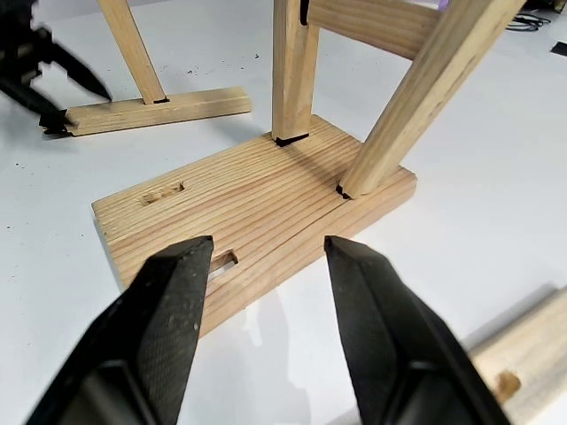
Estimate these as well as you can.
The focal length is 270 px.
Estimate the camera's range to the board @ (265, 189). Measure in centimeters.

20.3

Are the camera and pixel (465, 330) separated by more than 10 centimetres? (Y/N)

Y.

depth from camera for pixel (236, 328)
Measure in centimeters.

16.4

